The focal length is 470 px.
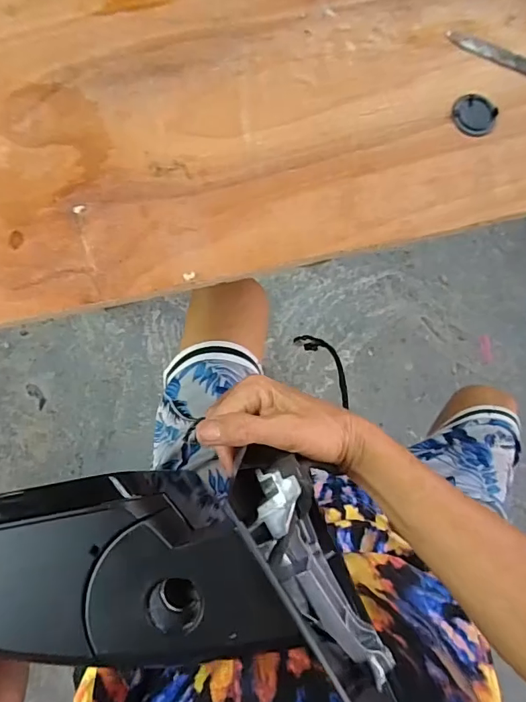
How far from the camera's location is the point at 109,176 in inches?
11.81

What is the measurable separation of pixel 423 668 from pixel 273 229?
1.027ft

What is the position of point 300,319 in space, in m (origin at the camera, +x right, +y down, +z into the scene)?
(0.086, -0.071, 1.063)

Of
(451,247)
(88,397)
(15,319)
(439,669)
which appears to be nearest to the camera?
(15,319)

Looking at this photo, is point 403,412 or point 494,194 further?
point 403,412

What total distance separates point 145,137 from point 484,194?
232 millimetres

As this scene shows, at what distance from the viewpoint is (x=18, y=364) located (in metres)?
0.990

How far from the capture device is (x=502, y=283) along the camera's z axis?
114.6 cm

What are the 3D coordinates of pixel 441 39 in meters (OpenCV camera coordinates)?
(0.129, -0.225, 0.338)

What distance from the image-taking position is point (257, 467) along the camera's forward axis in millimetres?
315

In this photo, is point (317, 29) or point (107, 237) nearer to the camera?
point (107, 237)

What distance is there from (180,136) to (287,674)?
35.8 cm

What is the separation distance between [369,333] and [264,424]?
81.3cm

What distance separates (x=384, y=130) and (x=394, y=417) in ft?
2.646

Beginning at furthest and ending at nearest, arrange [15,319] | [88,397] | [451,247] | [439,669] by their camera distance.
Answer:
[451,247] > [88,397] > [439,669] > [15,319]

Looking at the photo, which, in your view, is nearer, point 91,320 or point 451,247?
point 91,320

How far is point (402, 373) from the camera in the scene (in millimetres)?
1065

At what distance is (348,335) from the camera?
3.526 feet

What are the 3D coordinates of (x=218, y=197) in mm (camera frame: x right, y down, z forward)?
(-29, -100, 305)

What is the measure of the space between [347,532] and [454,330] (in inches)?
30.27

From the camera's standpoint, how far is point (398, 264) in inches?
43.66

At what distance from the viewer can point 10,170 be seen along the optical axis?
0.294 m

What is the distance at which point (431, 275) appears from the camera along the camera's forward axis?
1140 mm
